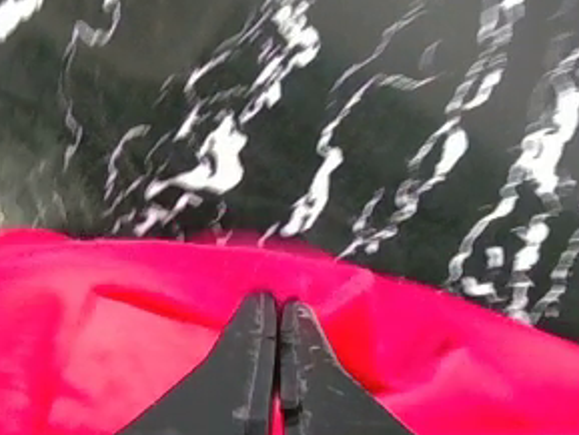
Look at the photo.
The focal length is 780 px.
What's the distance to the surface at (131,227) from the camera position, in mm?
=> 395 millimeters.
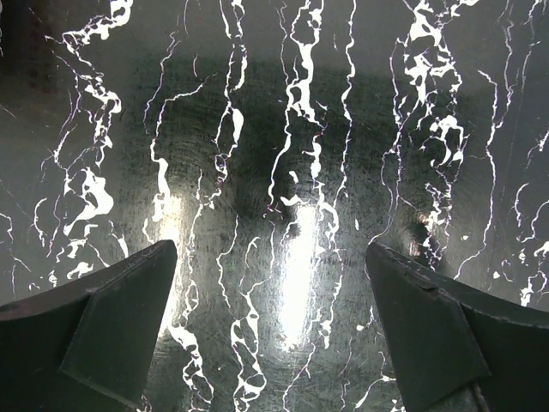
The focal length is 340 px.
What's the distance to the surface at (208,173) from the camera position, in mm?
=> 277 millimeters.
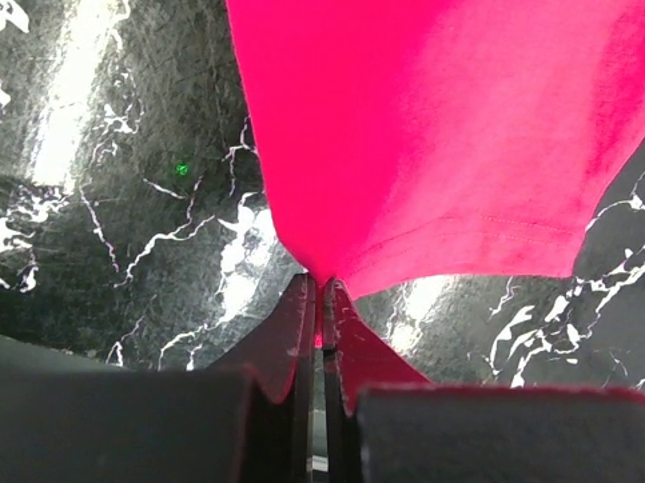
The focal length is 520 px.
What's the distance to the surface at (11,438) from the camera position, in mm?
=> 31 millimeters.
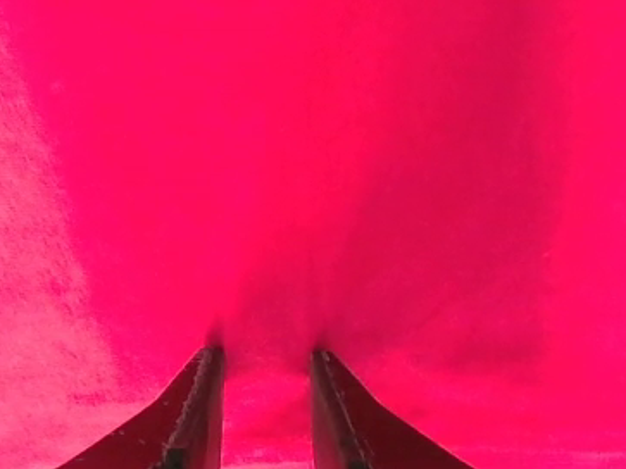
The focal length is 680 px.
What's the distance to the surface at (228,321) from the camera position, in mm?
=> 138 millimeters.
